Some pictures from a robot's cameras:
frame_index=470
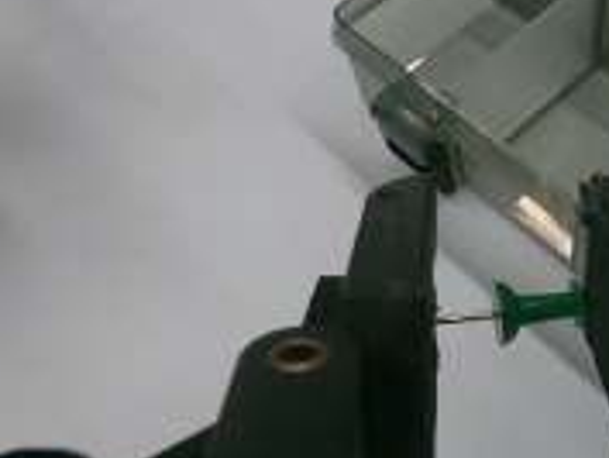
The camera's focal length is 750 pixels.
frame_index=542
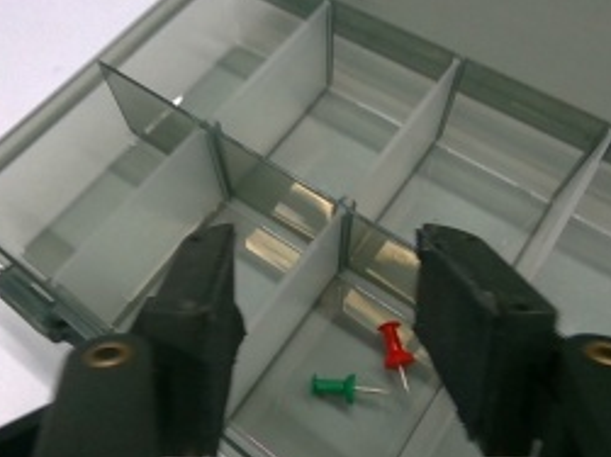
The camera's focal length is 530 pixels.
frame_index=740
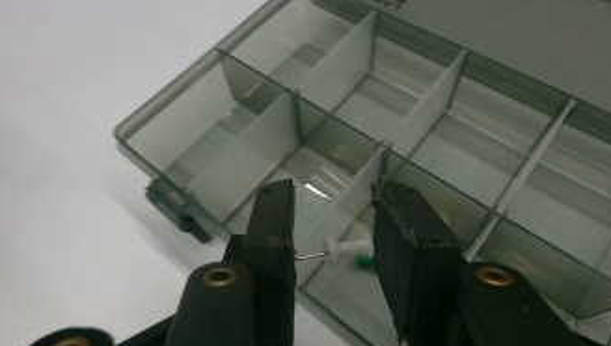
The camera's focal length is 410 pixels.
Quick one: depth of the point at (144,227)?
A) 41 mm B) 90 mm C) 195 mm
C) 195 mm
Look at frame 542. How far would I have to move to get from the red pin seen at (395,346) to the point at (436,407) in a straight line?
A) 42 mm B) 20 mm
B) 20 mm
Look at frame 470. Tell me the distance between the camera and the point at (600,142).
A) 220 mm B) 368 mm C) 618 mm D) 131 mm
A) 220 mm
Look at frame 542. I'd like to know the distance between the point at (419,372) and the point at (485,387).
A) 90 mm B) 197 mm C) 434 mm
A) 90 mm
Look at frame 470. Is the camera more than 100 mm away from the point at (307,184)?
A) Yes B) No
A) Yes
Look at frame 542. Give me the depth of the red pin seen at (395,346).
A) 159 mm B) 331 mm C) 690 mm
A) 159 mm
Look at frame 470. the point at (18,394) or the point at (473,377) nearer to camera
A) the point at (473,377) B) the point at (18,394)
A) the point at (473,377)
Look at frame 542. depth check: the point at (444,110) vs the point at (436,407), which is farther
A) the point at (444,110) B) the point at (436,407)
A) the point at (444,110)
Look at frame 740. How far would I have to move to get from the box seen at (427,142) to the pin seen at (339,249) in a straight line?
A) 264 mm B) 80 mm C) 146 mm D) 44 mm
B) 80 mm
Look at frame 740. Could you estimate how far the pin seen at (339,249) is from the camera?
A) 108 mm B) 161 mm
B) 161 mm
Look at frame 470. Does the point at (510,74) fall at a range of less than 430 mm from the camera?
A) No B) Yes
B) Yes
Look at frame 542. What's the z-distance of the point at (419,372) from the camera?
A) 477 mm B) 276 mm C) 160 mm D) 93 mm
C) 160 mm
